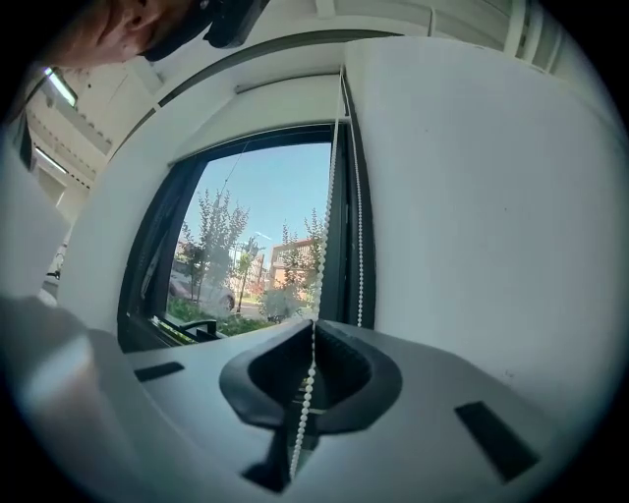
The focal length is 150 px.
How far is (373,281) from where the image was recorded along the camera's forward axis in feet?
0.65

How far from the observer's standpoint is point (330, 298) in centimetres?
23.7

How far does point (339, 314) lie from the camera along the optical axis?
228 millimetres

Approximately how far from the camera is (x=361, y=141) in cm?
29.2

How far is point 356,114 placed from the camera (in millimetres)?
334
